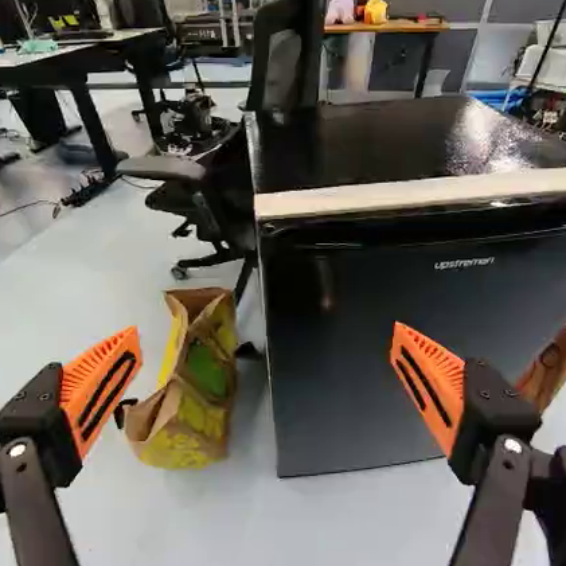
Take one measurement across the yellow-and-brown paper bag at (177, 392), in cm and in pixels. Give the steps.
Physical span: about 47.0 cm
Edge pixels: (165, 469), (195, 290)
Span in pixels = sqrt((195 - 165)^2 + (469 - 290)^2) = 181 px
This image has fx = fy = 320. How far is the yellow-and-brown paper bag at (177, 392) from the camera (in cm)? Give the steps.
Distance from the camera = focal length * physical span / span in pixels = 320 * 47.0 / 181 = 83.1 cm
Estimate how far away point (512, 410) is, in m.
0.115
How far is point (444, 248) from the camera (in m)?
0.347
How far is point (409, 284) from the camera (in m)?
0.379
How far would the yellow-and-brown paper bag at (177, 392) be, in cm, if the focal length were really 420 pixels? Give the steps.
Distance from the camera = focal length * physical span / span in pixels = 420 * 47.0 / 181 = 109.1 cm
